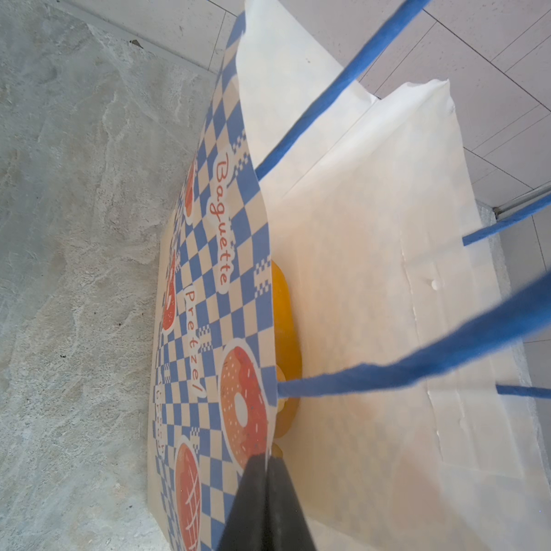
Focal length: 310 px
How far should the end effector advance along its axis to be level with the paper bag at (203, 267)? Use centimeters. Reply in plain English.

The paper bag at (203, 267) lies ahead of the gripper tips, along the gripper axis, by 6.5cm.

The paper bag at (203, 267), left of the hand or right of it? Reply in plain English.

Horizontally, the paper bag at (203, 267) is offset from the gripper to the left.

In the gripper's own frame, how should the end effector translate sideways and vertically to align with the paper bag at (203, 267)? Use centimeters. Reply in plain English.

Aligning the claw with the paper bag at (203, 267) in the gripper's frame takes 2.5cm left and 3.3cm up.

